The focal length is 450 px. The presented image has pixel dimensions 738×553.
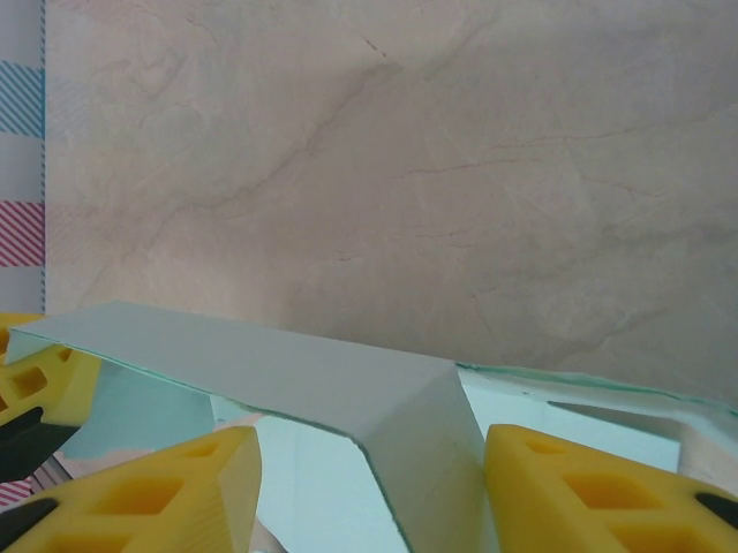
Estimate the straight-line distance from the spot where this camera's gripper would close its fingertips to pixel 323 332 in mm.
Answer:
181

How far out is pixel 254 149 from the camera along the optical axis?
0.999 ft

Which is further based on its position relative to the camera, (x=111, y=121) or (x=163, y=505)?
(x=111, y=121)

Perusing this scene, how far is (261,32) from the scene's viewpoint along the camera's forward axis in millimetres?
294

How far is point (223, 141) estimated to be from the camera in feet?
1.07

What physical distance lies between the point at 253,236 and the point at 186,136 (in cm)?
11.6

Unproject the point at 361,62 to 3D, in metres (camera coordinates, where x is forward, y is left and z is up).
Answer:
(0.244, 0.001, 0.116)

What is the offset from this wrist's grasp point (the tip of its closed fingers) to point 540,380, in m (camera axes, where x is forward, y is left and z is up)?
(0.099, -0.074, -0.009)

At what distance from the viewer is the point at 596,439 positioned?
0.17m

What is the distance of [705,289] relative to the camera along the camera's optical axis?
15.5 cm

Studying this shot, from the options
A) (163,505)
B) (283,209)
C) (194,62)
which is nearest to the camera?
(163,505)

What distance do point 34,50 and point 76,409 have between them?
62.1cm

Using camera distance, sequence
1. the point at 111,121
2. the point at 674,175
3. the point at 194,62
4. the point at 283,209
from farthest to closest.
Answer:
the point at 111,121 > the point at 194,62 > the point at 283,209 > the point at 674,175

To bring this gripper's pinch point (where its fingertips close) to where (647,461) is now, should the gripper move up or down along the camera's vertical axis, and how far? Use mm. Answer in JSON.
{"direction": "down", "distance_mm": 33}

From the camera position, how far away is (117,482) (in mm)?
69

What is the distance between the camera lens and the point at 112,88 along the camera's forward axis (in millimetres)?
436

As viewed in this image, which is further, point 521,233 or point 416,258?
point 416,258

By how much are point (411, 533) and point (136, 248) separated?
413 mm

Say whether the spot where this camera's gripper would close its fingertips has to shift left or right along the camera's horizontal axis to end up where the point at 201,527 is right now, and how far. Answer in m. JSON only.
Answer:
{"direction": "left", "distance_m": 0.025}

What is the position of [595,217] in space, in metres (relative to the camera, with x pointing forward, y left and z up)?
(0.175, -0.090, 0.024)

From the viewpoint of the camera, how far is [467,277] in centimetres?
21.1

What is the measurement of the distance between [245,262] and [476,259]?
0.17 meters

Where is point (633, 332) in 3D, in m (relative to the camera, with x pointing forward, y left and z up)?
(0.169, -0.102, -0.020)

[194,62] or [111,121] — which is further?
[111,121]

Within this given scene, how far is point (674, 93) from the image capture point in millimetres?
158

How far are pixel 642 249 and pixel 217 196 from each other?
0.27m

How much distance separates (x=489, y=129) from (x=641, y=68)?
6.0cm
